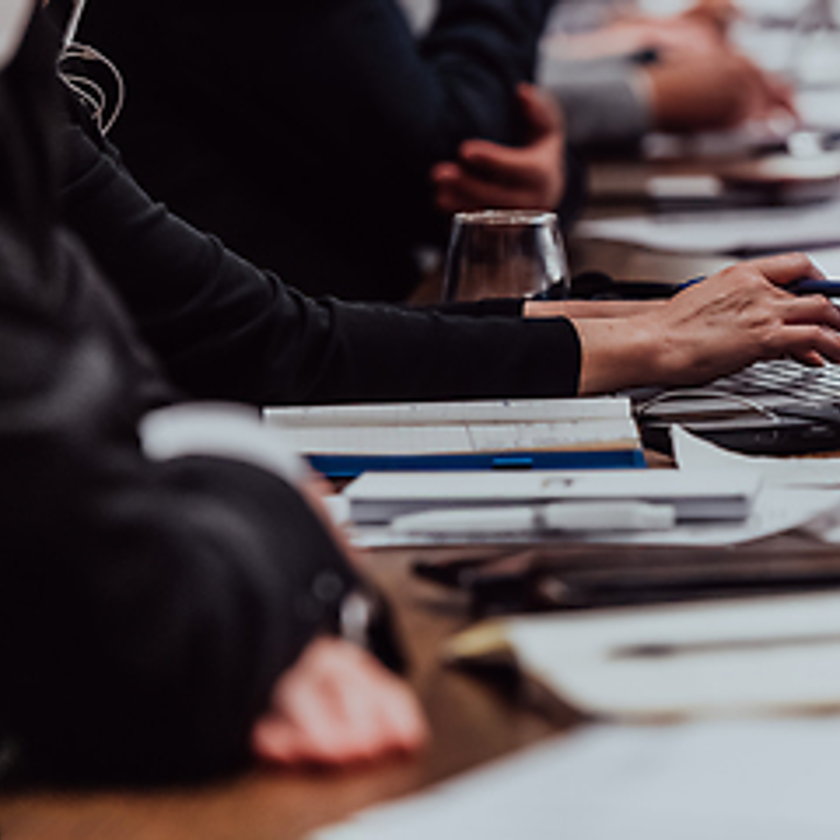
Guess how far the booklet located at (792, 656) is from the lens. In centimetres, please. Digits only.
119.8
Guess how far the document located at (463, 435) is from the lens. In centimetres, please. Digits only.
155.6
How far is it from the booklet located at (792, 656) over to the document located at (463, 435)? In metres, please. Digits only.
0.403
